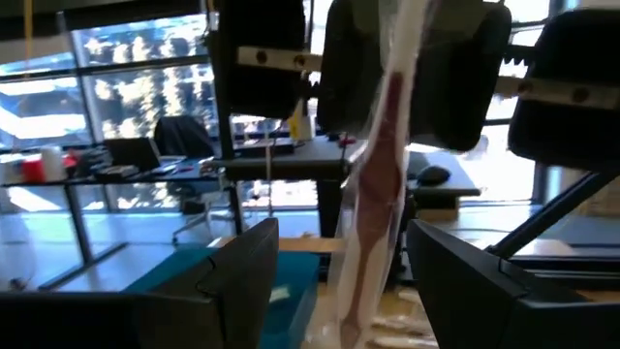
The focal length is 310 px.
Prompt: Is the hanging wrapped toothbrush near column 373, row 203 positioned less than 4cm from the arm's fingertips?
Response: yes

